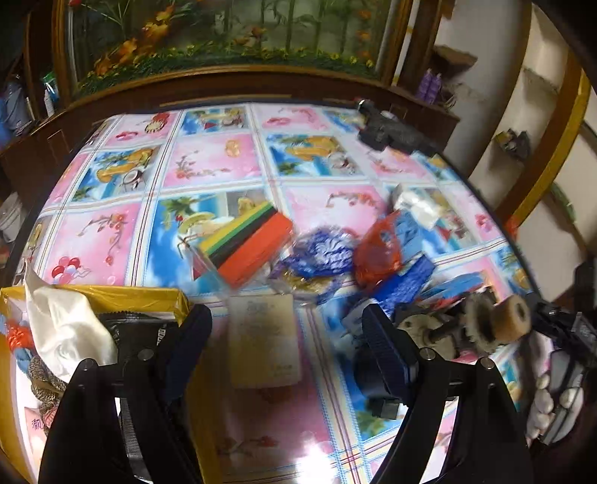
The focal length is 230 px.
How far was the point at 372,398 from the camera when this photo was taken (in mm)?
133

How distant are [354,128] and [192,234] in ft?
1.242

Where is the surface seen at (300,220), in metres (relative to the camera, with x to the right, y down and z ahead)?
(0.002, -0.022, 0.235)

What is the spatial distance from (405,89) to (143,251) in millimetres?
1597

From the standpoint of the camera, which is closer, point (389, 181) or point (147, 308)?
point (147, 308)

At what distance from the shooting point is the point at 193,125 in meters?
0.343

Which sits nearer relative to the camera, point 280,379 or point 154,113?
point 280,379

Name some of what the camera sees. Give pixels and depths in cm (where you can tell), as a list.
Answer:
- blue-and-white mesh scrubber (322, 254)
- pale packet (262, 338): 14.1 cm
- foam roller (512, 318)
- yellow box (91, 295): 11.0 cm
- red bag (379, 252): 15.4 cm

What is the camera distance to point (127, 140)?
11.64 inches

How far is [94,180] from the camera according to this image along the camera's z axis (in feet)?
0.735

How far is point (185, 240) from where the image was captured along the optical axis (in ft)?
0.649

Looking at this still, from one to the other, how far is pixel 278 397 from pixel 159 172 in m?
0.285

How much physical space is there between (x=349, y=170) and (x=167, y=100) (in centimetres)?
100.7

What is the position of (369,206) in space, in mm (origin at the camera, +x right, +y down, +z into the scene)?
(85, -42, 269)

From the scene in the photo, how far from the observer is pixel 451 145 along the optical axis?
126.6cm

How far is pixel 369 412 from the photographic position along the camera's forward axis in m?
0.131

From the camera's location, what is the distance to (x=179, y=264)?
18.2 cm

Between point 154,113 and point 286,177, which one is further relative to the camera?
point 154,113
